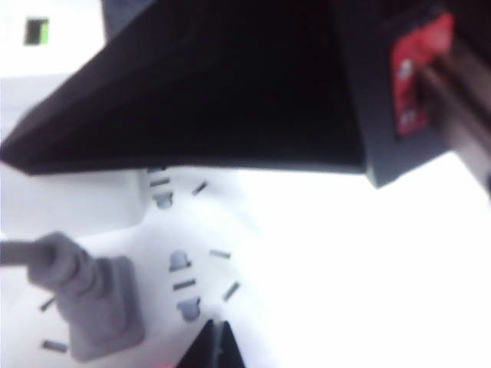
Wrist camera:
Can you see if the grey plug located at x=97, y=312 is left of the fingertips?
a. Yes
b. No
a
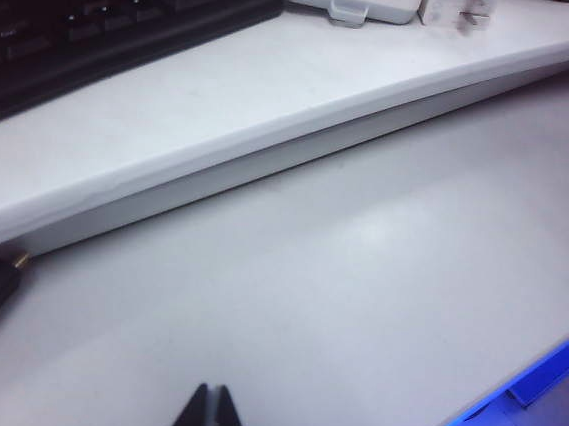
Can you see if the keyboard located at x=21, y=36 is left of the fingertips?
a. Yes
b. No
a
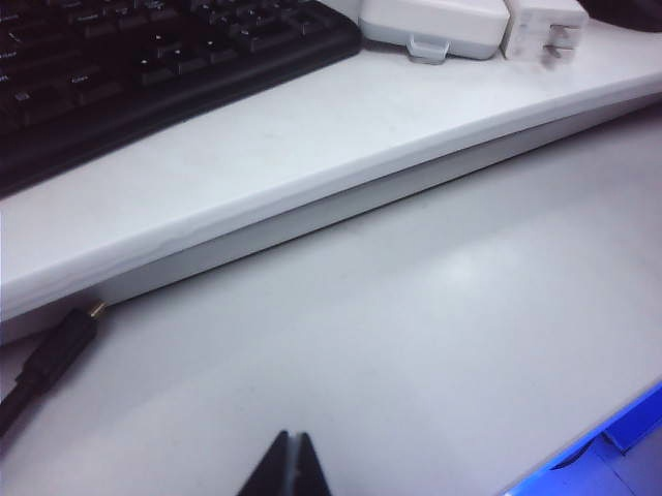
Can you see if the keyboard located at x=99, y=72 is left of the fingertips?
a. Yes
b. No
a
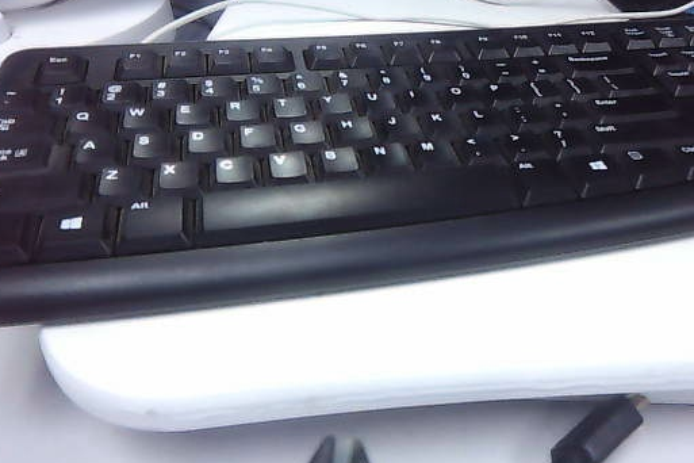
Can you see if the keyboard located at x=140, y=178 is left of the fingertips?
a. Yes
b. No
a
